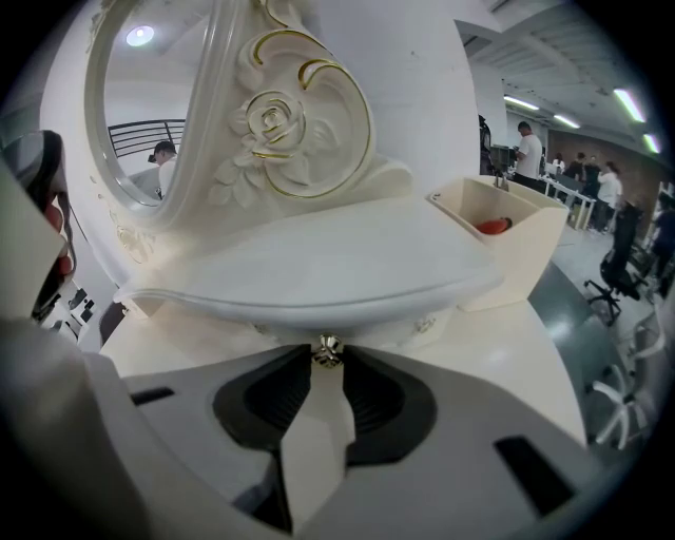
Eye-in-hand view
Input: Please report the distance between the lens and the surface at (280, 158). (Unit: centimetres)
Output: Roughly 13.1 cm
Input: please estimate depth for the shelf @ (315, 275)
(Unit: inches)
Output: Roughly 3.2 in
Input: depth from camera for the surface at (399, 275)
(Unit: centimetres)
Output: Roughly 6.6 cm
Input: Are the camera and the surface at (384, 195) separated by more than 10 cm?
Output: Yes
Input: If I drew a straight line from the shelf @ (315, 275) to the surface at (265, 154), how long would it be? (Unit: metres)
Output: Roughly 0.133 m
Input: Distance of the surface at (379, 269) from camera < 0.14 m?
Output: Yes
